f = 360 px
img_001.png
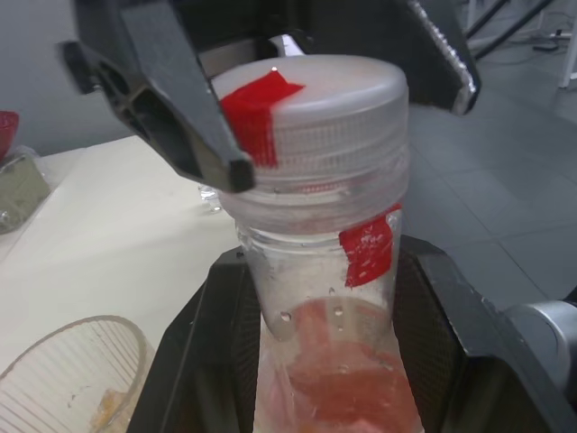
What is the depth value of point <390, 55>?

I'd estimate 6.7 centimeters.

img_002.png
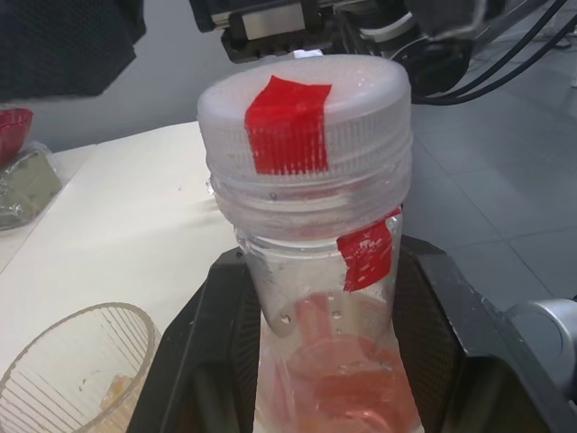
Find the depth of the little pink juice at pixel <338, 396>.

The camera is 8.8 centimeters from the little pink juice at pixel <338, 396>.

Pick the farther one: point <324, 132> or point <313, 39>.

Point <313, 39>, I'd say.

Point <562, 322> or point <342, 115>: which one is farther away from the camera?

Farther: point <562, 322>

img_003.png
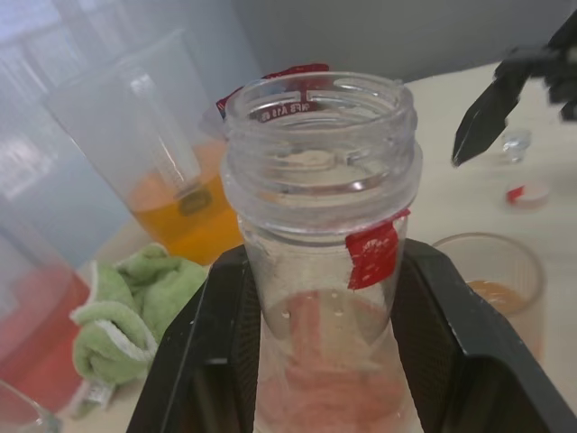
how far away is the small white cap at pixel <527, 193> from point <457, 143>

They're about 19.2 centimeters apart.

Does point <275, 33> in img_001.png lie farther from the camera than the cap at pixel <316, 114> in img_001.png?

yep

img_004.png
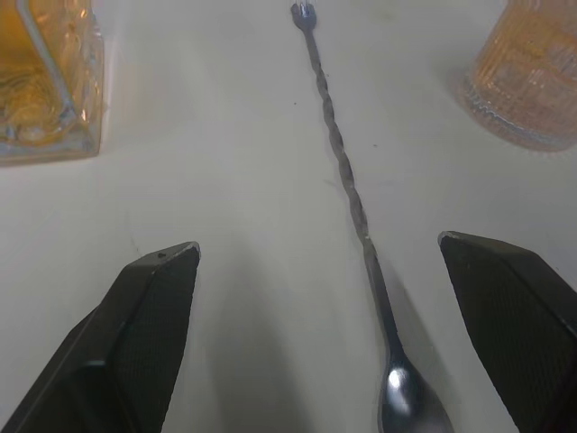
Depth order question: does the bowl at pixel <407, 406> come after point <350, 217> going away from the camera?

nope

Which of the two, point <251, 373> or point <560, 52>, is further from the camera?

Point <560, 52> is more distant.

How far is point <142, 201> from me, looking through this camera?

It's about 14.2 centimeters away.

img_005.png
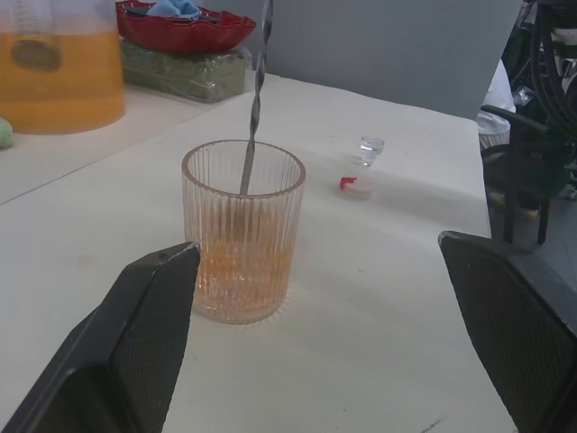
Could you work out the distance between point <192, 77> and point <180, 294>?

The distance is about 50.1 centimeters.

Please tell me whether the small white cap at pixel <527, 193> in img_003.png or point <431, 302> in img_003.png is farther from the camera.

The small white cap at pixel <527, 193> in img_003.png is further away.

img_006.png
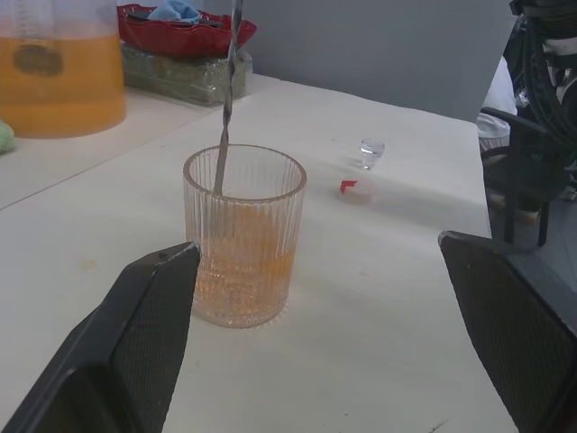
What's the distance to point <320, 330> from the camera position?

The depth is 22.9 centimeters.

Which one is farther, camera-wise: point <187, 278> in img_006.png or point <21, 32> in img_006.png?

Point <21, 32> in img_006.png is farther.

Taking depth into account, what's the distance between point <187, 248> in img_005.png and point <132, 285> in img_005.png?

Around 2.4 centimeters, point to point.

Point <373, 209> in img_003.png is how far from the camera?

Depth: 6.1 centimeters.

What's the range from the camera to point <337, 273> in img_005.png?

Estimated at 27.1 centimeters.

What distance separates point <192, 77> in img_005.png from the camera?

It's about 52.2 centimeters away.

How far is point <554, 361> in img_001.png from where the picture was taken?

It's about 31.4 centimeters away.

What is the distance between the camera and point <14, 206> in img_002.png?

Close to 43.2 centimeters.

